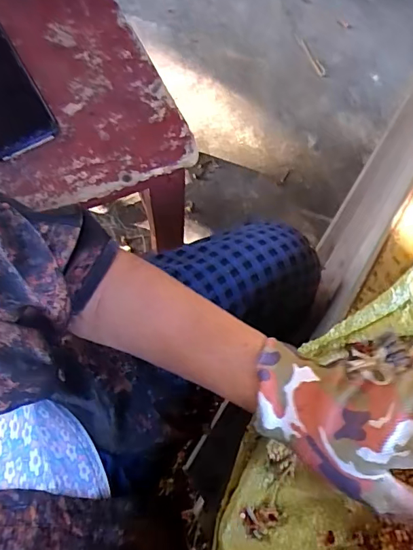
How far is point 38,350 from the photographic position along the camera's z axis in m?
0.315

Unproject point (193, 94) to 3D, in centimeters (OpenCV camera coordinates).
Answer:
(-3.1, -43.6, 116.4)

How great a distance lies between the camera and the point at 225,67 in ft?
3.915

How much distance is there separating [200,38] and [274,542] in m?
1.245

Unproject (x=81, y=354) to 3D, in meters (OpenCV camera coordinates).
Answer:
(-0.115, 0.073, 0.426)

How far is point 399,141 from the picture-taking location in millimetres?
796

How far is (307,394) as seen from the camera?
0.894 ft

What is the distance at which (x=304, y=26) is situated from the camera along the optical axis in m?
1.335

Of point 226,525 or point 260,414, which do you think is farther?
point 226,525

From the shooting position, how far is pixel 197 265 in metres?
0.459

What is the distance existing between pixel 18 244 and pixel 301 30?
4.227ft

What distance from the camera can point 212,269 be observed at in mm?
453

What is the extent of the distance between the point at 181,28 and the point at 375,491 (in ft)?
4.250

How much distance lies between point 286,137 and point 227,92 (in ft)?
0.614

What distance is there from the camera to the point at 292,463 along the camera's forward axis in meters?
0.353

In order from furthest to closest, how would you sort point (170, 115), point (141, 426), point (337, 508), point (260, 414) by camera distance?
point (170, 115)
point (141, 426)
point (337, 508)
point (260, 414)

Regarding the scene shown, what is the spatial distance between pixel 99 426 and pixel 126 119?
1.033 feet

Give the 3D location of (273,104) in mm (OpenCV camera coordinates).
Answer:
(166, -424, 1198)

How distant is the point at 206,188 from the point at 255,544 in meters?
0.831

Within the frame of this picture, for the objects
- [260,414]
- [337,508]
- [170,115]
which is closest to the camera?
[260,414]

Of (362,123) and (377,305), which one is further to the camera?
(362,123)

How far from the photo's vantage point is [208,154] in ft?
3.642

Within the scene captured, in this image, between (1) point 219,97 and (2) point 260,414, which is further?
(1) point 219,97
